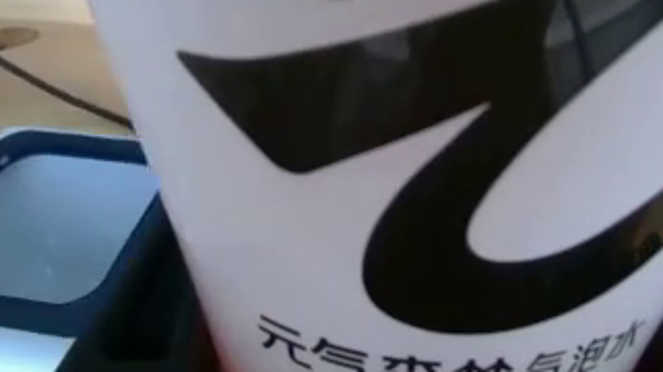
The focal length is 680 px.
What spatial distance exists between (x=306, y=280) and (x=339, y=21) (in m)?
0.027

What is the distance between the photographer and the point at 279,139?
0.054 m

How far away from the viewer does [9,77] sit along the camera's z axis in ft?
1.559

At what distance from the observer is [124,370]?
0.079 metres

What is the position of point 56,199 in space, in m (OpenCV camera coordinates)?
(-0.097, 0.005, 0.242)

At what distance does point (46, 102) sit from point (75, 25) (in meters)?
0.134

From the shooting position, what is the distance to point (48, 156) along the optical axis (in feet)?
0.858

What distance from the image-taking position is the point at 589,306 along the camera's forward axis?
6.5 cm

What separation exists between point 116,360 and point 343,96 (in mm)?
50

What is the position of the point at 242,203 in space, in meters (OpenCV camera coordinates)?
(-0.008, 0.002, 0.060)

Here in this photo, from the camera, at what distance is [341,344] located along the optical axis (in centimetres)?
6.9

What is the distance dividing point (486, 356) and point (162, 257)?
0.161 ft

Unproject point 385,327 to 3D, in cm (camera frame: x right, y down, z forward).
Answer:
(0.5, 1.4, 6.6)

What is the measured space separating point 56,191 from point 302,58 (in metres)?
0.219

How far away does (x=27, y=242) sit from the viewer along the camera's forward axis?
0.738 ft

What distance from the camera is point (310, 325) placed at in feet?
0.224

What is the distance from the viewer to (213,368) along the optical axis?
0.291 ft
